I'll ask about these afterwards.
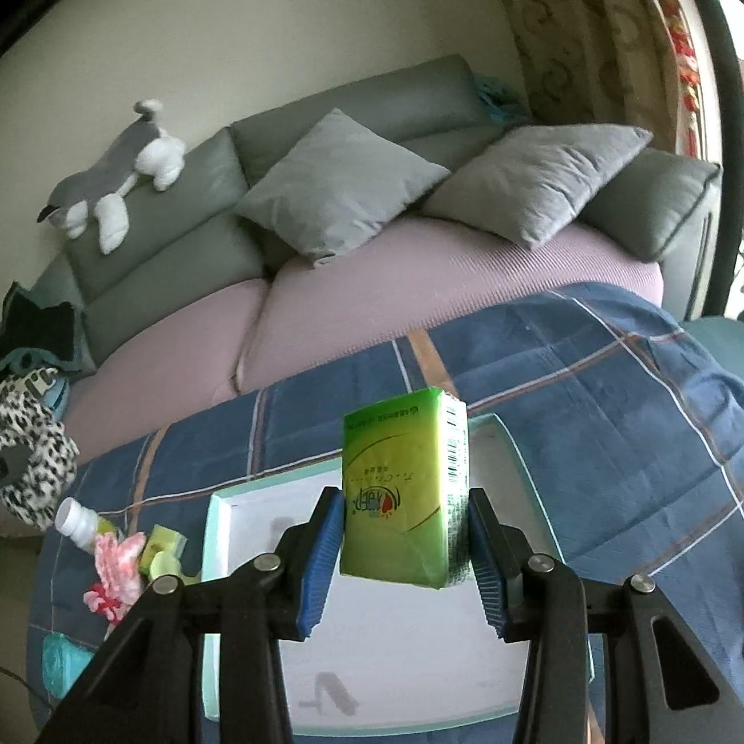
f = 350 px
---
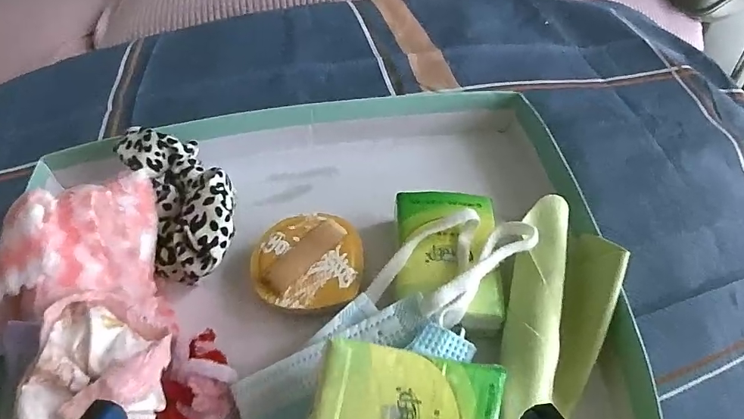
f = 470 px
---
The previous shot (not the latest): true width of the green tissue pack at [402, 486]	1.7 inches
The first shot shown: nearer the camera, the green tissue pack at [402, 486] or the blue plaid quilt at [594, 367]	the green tissue pack
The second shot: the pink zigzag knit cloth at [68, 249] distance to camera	6.8 inches
